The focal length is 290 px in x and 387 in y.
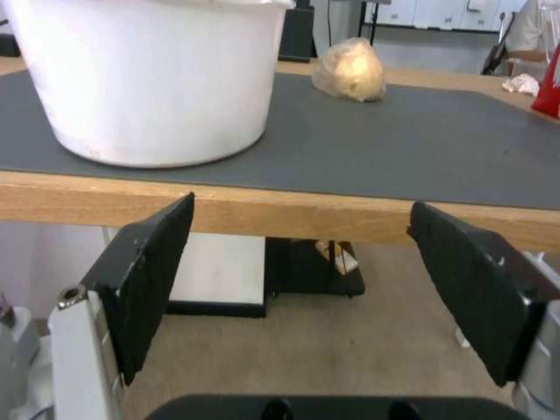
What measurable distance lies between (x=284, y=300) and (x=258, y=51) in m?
1.10

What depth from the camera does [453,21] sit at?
2607 millimetres

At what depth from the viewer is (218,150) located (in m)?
0.23

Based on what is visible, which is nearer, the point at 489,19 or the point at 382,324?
the point at 382,324

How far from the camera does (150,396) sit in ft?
2.98

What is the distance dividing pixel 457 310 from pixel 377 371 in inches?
41.47

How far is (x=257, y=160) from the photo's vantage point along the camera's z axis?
25.2 cm

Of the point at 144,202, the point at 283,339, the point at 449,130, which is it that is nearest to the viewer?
the point at 144,202

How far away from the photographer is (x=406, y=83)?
0.58 metres

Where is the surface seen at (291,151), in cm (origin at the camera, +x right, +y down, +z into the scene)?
(1.3, -4.3, 27.1)

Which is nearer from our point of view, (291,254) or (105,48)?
(105,48)

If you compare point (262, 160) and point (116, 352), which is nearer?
point (116, 352)

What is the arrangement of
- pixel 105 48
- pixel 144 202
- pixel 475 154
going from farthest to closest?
pixel 475 154
pixel 144 202
pixel 105 48

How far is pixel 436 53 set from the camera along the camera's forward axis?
2863mm

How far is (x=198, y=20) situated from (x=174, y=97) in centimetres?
4.2

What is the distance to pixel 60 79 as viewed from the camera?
0.19 meters

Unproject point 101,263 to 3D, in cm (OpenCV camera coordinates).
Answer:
(-5.3, 1.2, 8.6)

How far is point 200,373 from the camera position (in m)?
0.98

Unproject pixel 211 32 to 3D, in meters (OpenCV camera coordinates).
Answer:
(-0.042, -0.087, 0.183)

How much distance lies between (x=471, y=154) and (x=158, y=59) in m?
0.31

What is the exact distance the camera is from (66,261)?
100.9 cm

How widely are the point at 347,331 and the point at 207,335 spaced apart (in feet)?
1.81

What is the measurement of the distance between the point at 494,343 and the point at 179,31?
0.630ft
